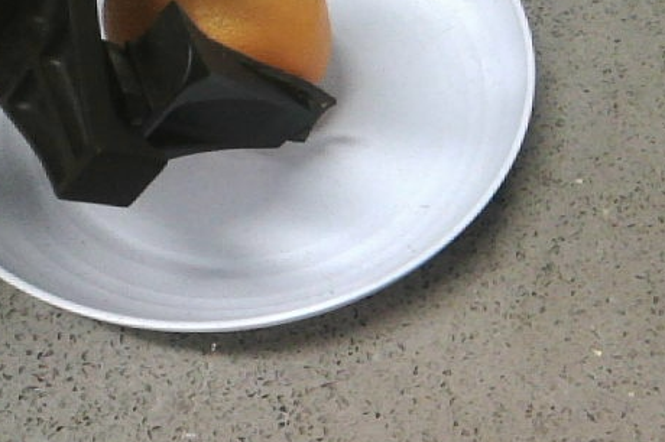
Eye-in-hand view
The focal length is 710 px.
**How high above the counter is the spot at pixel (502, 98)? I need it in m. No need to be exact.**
~0.02m

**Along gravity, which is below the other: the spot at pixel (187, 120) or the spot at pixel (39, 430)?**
The spot at pixel (39, 430)

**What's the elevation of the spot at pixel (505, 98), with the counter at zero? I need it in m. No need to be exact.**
~0.02m

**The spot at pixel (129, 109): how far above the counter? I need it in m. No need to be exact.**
~0.08m

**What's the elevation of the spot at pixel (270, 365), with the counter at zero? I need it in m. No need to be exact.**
~0.00m

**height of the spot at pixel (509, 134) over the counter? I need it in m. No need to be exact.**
~0.03m

